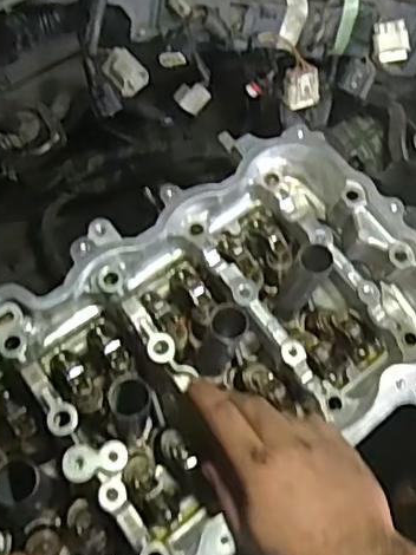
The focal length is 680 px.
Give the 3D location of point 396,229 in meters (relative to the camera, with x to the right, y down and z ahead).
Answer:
(0.152, -0.039, 0.536)

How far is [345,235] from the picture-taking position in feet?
1.897

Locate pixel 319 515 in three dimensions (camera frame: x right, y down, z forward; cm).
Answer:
(6.3, 13.0, 39.3)

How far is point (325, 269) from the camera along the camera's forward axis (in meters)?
0.493

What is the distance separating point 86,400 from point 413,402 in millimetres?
239

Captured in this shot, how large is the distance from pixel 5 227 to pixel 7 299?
22.65 inches

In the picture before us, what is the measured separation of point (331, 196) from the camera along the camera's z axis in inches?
22.54

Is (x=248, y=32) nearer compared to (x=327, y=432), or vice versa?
(x=327, y=432)

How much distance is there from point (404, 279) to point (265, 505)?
24.6 centimetres

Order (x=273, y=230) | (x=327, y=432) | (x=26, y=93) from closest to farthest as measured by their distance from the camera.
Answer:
(x=327, y=432) → (x=273, y=230) → (x=26, y=93)

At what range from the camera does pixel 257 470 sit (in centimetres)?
40.4

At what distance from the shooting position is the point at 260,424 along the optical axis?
42.9 centimetres

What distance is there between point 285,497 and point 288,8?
359mm

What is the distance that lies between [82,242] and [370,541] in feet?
0.903

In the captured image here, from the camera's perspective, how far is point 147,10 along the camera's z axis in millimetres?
472

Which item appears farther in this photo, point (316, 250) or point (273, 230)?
point (273, 230)

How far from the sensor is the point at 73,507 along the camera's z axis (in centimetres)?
51.1

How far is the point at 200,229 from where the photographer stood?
543mm

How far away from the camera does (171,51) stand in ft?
1.504

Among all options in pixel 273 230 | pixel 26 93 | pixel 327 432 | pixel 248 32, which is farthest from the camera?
pixel 26 93

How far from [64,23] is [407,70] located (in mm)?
290

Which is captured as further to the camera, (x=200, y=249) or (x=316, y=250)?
(x=200, y=249)

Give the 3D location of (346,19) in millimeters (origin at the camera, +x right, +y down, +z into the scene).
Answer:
(116, -214, 537)
